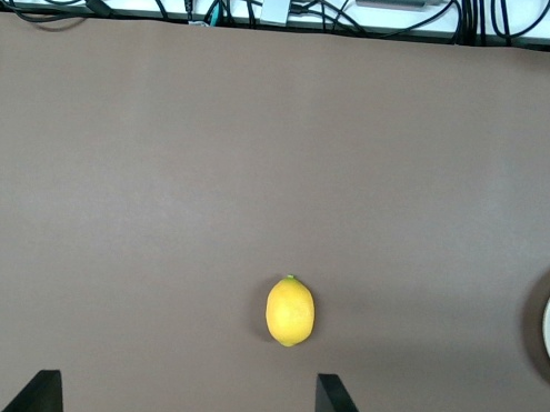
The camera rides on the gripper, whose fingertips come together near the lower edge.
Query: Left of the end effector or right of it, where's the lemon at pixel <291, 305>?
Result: That's right.
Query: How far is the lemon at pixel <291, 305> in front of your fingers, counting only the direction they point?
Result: Approximately 380 mm.
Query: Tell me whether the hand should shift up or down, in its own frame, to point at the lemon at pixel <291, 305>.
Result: The gripper should go down.
